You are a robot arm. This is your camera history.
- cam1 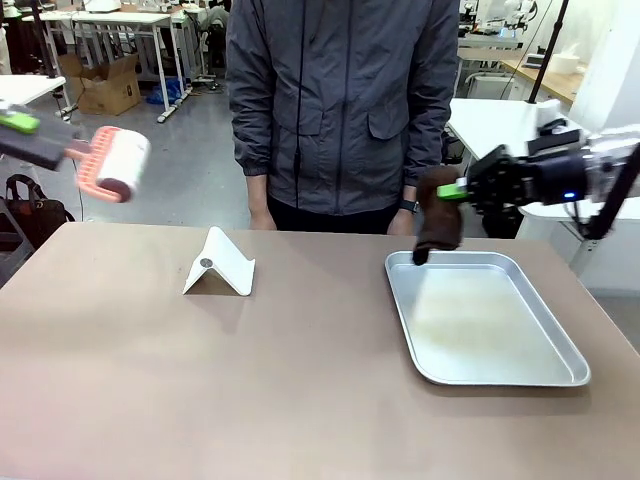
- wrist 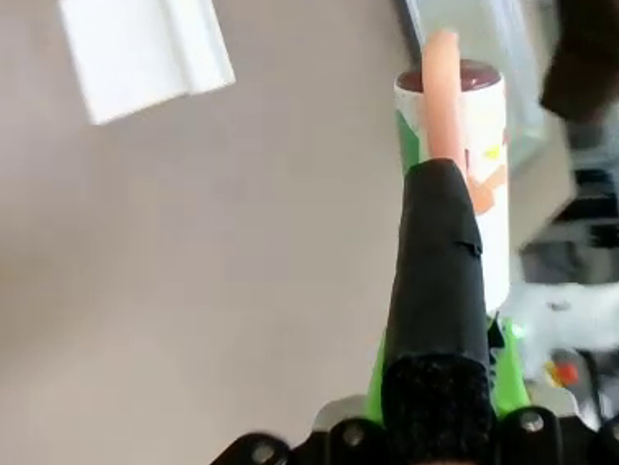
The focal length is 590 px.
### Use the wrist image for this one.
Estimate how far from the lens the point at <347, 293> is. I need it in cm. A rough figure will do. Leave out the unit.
64

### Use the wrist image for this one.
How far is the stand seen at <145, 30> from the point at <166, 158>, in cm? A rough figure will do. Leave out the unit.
12

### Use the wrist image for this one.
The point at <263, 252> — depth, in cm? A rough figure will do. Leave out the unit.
56

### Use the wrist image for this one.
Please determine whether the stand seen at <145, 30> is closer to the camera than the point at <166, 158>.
Yes

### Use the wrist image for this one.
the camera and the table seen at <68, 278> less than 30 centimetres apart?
No

